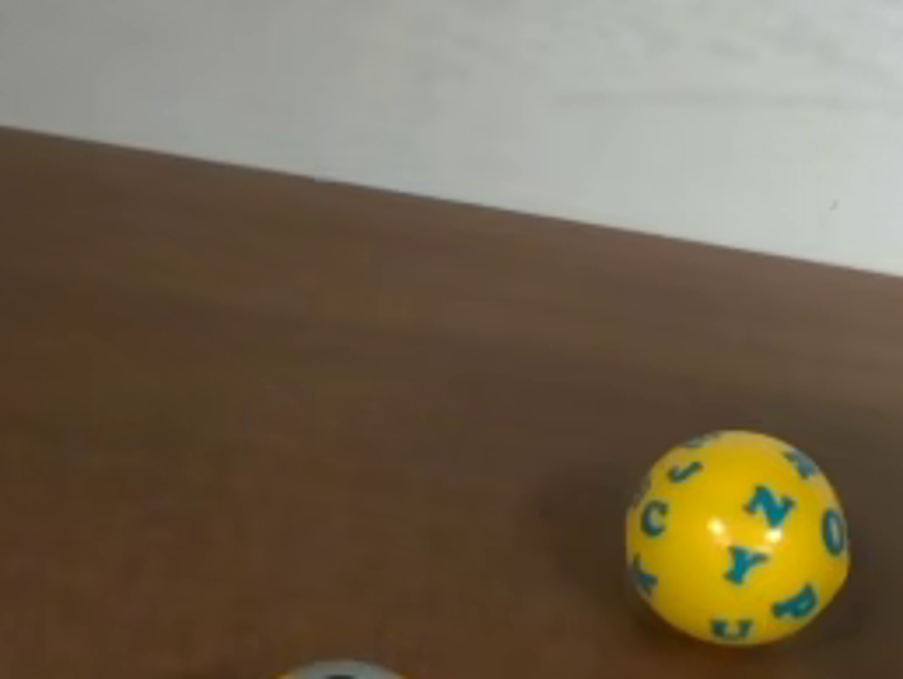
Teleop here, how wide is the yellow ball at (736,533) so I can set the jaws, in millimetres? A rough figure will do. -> 63 mm
